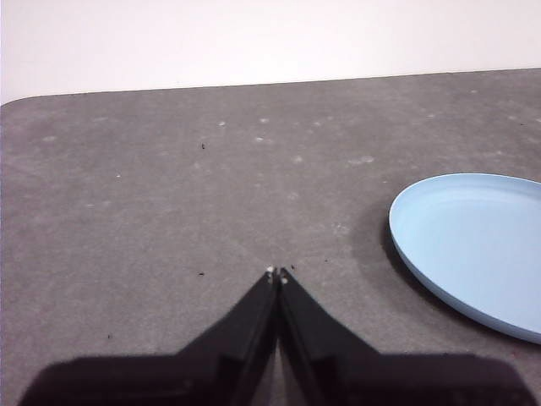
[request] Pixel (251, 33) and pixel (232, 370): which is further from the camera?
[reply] pixel (251, 33)
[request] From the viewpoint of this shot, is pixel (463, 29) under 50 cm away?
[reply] nope
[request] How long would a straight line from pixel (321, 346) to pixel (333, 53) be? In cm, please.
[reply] 75.4 cm
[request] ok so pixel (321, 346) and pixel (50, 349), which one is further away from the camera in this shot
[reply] pixel (50, 349)
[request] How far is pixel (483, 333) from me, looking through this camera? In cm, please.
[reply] 25.8 cm
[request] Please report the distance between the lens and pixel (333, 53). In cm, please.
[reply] 75.5 cm
